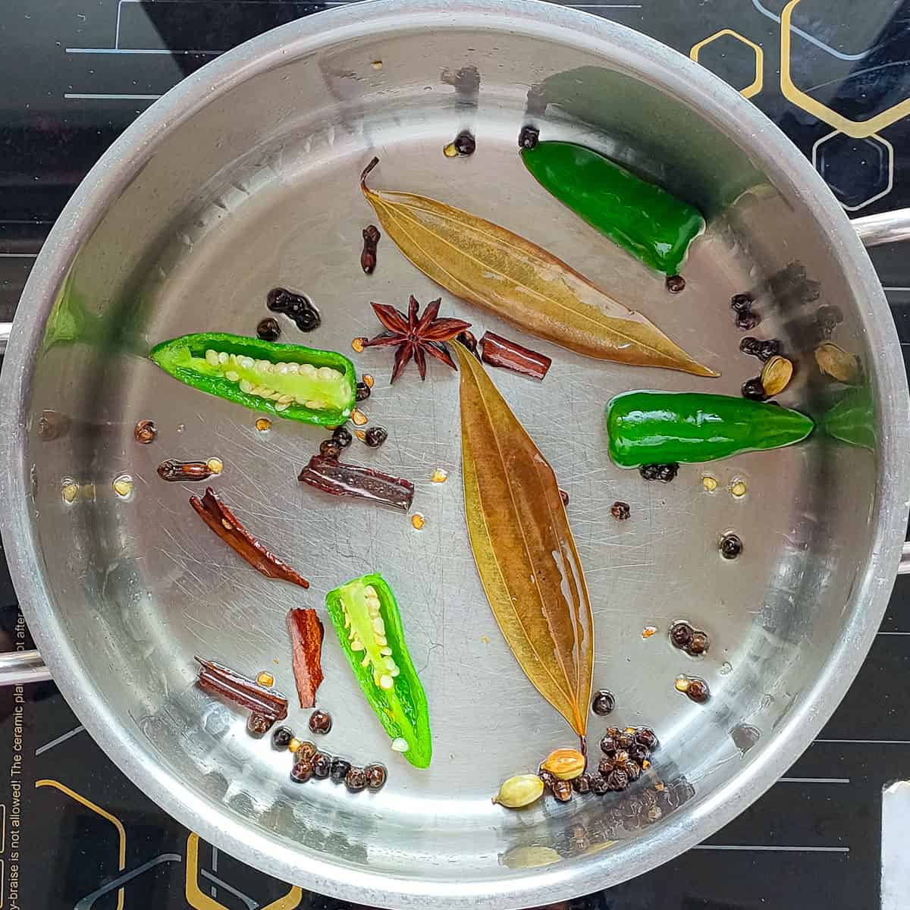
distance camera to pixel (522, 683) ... 340 millimeters.
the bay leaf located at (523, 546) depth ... 335 millimeters.
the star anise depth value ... 336 millimeters.
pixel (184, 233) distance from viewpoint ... 338 millimeters.
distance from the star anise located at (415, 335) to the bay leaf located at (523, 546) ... 61 millimeters.
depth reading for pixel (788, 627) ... 333 millimeters.
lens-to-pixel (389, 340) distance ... 337 millimeters.
